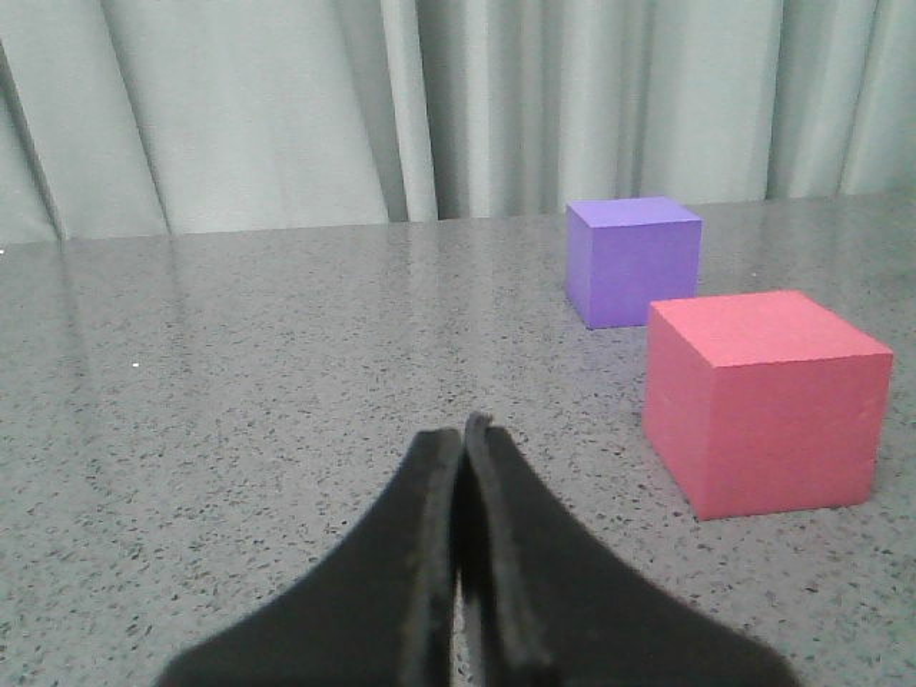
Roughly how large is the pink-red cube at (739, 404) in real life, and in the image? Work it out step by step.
Actual size ≈ 8.5 cm
Endpoints: (644, 412), (886, 394)
Size in the image = √((886 - 644)² + (412 - 394)²) = 243 px
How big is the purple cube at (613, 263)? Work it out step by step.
Actual size ≈ 7.6 cm
Endpoints: (567, 263), (697, 263)
Size in the image = 697 - 567 = 130 px
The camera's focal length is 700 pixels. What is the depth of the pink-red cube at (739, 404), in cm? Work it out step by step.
Distance from the camera = focal length · actual size / size in the image = 700 · 8.5 / 243 = 24.5 cm
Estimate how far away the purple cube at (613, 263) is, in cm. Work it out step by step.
Distance from the camera = focal length · actual size / size in the image = 700 · 7.6 / 130 = 40.9 cm
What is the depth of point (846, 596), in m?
0.207
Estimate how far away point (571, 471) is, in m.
0.270
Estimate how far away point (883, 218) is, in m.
0.577
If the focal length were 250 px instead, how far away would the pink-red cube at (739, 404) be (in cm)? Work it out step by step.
Distance from the camera = focal length · actual size / size in the image = 250 · 8.5 / 243 = 8.7 cm
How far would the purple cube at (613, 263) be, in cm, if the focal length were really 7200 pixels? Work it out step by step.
Distance from the camera = focal length · actual size / size in the image = 7200 · 7.6 / 130 = 420.9 cm
